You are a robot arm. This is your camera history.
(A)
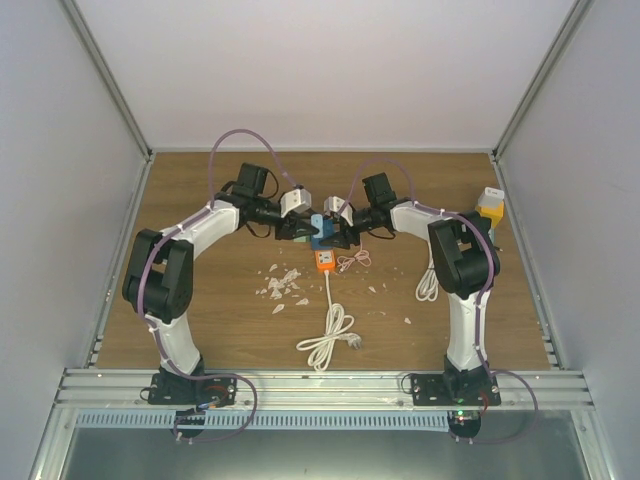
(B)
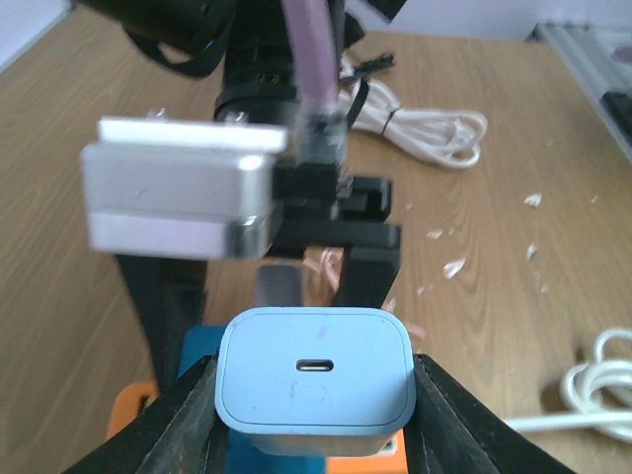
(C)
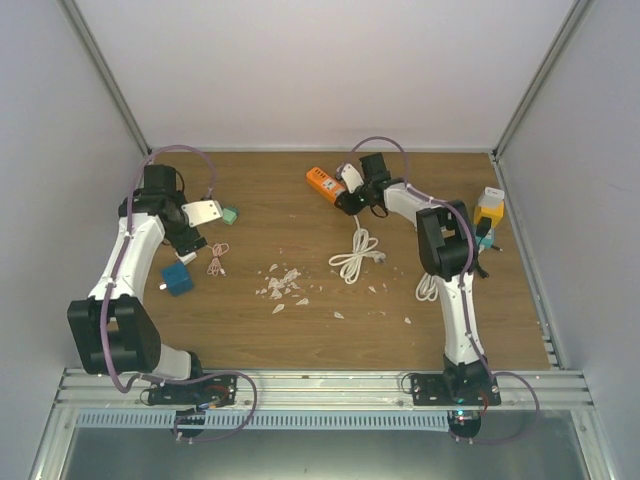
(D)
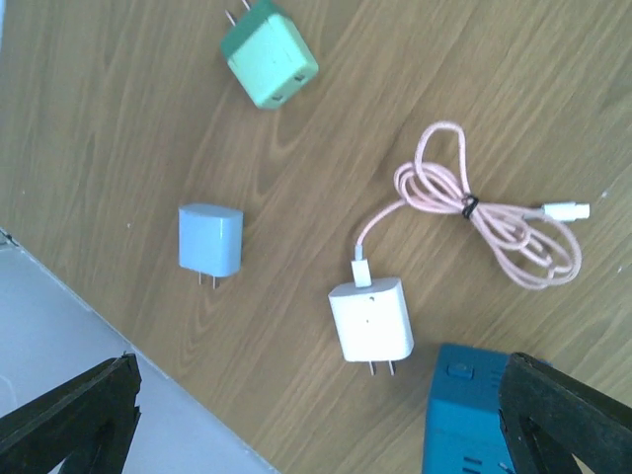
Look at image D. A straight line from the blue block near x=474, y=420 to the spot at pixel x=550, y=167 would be 5.1 inches long.
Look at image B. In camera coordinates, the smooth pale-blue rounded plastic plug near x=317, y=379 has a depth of 3.2 inches.
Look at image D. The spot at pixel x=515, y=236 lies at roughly 7.5 inches from the camera.
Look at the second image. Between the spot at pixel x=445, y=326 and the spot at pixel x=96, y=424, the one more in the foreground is the spot at pixel x=96, y=424.
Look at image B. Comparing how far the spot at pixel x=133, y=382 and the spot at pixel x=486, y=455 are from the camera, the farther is the spot at pixel x=133, y=382.
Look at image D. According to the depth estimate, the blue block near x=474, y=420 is 6.9 inches from the camera.
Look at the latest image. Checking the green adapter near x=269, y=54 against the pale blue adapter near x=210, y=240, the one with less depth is the green adapter.
